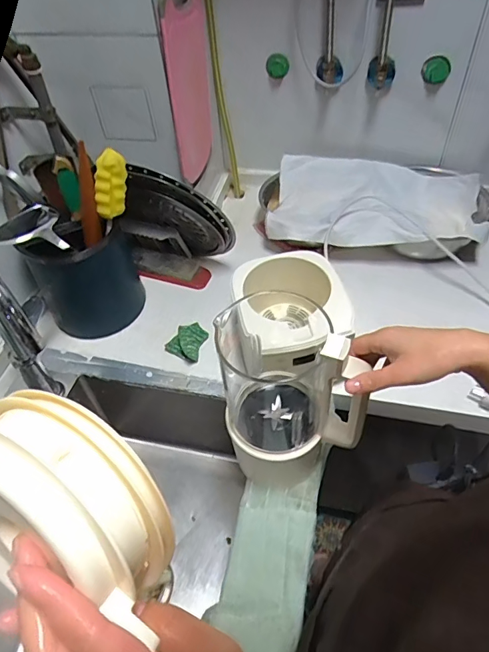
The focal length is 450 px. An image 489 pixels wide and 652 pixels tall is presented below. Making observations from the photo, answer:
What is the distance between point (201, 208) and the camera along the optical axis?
78.6 centimetres

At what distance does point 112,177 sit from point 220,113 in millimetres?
456

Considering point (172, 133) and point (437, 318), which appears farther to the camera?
point (437, 318)

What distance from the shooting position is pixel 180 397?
79.5 centimetres

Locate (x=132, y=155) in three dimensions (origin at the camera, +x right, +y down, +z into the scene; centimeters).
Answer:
(-21.9, -33.3, 88.1)

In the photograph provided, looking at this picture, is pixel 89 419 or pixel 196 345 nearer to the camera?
pixel 89 419

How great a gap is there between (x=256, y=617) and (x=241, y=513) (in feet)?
0.42

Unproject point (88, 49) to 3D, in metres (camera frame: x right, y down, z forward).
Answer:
(-0.261, -0.461, 0.755)

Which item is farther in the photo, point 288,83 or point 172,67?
point 288,83

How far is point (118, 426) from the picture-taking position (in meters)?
0.94

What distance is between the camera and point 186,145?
2.793 ft

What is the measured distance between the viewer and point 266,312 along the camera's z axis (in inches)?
32.04

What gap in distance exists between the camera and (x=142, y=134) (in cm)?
84.4

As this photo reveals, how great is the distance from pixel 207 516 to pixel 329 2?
38.67 inches

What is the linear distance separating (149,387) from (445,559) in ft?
1.99

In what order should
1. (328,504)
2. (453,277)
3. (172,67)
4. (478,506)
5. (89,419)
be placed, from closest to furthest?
(89,419), (478,506), (172,67), (453,277), (328,504)

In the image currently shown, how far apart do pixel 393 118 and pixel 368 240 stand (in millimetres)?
291

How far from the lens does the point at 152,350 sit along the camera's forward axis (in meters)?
0.84

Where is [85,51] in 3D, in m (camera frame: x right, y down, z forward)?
(-0.266, -0.460, 0.758)

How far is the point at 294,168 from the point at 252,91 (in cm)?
20.8

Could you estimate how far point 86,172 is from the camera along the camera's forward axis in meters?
0.68

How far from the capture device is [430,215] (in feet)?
3.13

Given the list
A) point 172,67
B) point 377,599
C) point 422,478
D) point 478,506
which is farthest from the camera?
point 172,67
